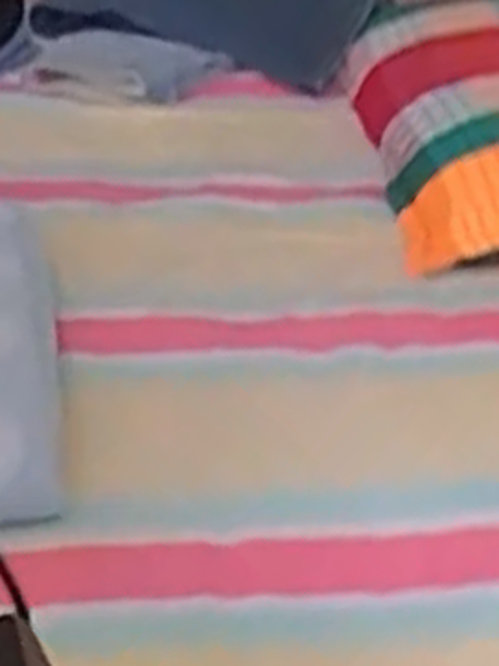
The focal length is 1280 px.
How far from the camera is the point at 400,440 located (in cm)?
108.4

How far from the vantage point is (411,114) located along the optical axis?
4.345ft

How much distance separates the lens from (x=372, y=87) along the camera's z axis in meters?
1.446

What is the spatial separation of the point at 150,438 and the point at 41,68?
0.526m

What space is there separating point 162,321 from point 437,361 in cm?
22.3

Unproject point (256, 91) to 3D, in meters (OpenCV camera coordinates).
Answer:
(0.010, -0.269, 1.505)

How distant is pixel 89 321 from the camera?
1027 millimetres

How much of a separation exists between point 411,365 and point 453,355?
0.128ft

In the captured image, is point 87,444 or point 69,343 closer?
point 69,343

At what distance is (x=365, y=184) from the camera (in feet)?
4.324

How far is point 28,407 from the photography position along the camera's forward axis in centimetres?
85.7

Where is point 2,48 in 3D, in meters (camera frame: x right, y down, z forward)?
(-0.283, -0.323, 1.561)

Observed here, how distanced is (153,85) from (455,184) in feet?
1.467

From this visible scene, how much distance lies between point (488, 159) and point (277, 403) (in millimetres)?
287

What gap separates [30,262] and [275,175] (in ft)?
1.365

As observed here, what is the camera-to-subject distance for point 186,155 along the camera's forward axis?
1425mm

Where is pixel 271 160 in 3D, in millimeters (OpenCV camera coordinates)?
(24, -178, 1396)

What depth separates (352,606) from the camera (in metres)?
0.756

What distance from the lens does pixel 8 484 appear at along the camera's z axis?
0.822 meters
